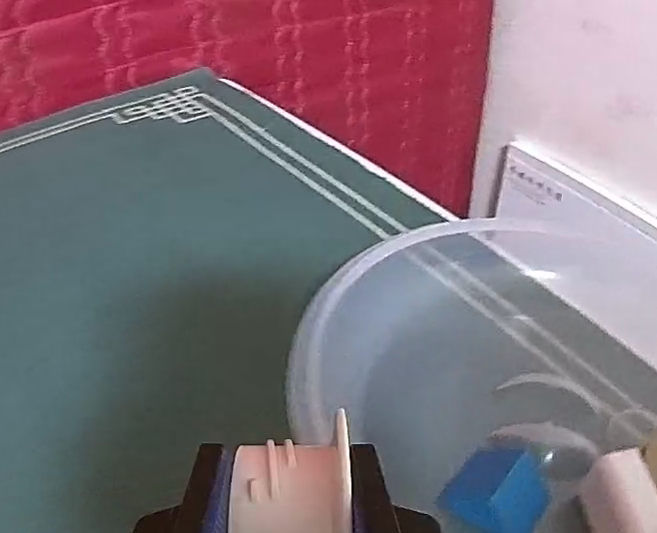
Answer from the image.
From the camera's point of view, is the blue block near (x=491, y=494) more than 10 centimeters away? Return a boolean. true
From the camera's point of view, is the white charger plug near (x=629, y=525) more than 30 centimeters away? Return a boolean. false
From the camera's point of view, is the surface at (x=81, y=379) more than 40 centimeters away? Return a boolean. false
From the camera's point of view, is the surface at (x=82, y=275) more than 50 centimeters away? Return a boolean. false
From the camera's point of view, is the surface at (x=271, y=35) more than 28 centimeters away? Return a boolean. true
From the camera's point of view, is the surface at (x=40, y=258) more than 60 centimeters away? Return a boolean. false
